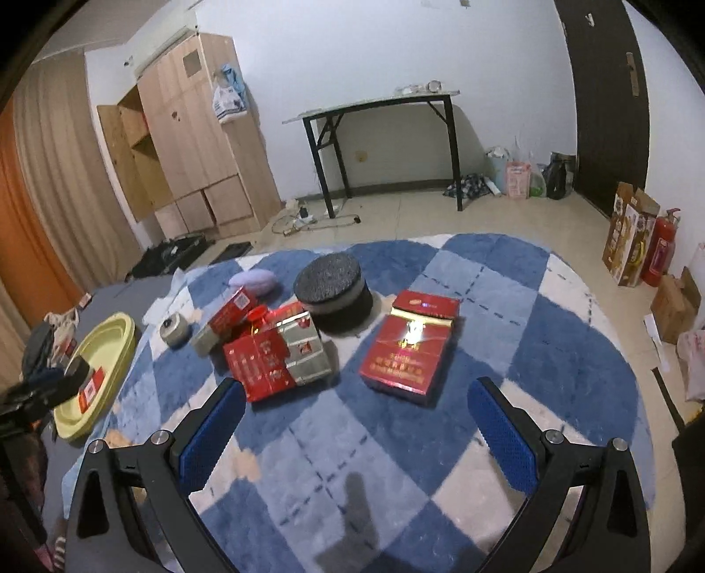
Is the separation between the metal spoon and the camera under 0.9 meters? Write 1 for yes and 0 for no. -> I can't tell, because I don't see any metal spoon.
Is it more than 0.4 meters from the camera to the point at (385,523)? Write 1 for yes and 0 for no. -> 0
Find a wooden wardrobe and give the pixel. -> (198,150)
